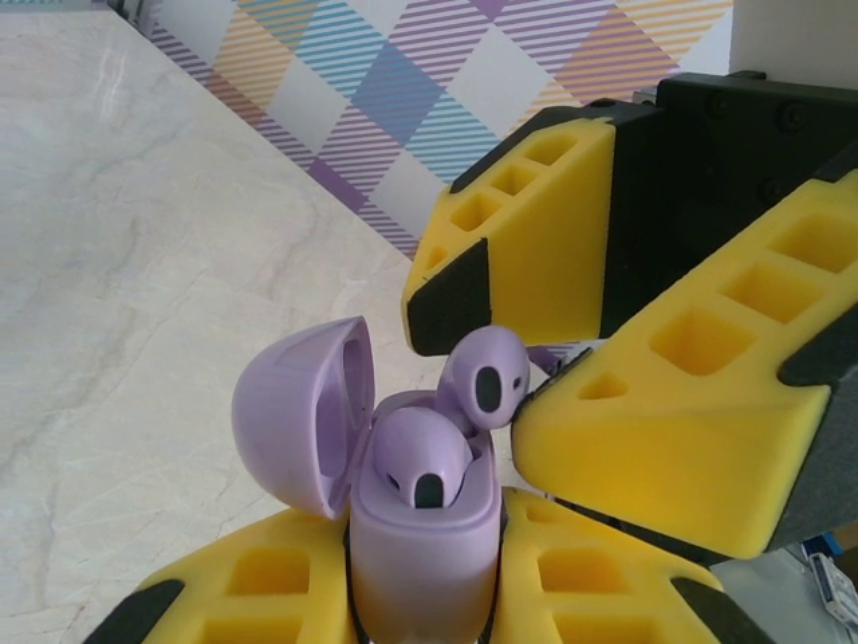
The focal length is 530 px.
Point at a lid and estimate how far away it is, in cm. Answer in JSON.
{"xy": [300, 416], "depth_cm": 6.5}
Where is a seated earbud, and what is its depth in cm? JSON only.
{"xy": [421, 464], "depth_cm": 6.4}
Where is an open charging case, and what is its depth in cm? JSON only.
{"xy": [418, 550], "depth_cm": 6.1}
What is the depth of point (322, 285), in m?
0.533
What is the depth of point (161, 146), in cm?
51.6
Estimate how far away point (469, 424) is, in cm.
7.7
